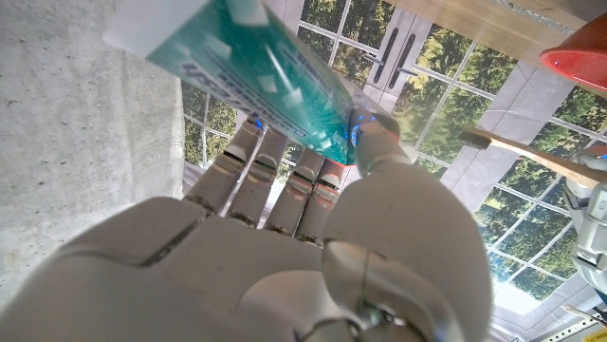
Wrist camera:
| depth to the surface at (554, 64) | 251 millimetres |
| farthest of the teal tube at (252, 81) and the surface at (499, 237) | the surface at (499, 237) |
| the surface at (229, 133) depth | 789 millimetres |
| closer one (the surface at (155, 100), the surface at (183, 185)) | the surface at (155, 100) |
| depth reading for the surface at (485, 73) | 545 millimetres |
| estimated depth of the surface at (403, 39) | 549 millimetres |
